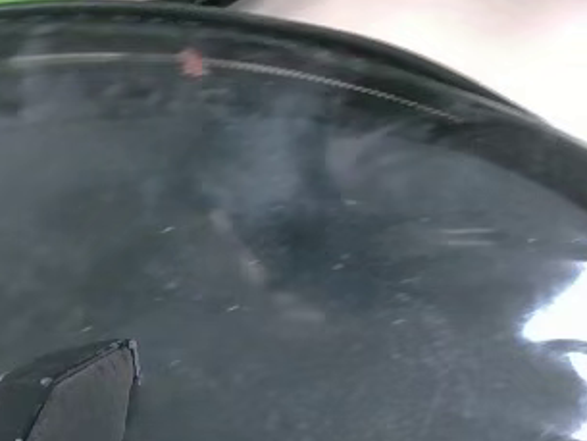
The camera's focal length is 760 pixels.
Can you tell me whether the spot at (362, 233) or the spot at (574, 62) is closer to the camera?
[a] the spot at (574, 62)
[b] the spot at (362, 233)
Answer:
[b]
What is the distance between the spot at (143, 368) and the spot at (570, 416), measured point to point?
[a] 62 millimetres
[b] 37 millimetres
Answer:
[a]
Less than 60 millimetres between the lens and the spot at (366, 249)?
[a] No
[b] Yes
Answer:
[a]
